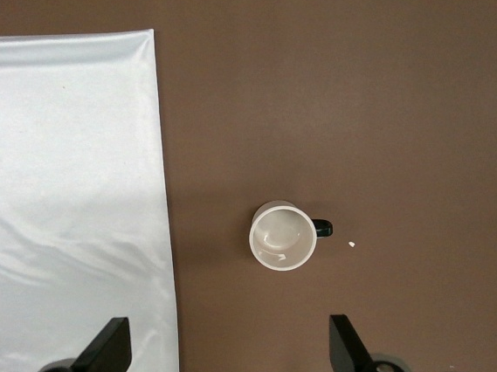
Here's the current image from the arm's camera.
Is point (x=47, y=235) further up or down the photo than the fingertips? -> up
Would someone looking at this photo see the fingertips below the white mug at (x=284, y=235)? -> yes
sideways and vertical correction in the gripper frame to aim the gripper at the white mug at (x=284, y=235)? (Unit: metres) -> right by 0.066, down by 0.048
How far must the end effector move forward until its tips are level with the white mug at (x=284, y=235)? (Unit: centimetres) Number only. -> 39.2
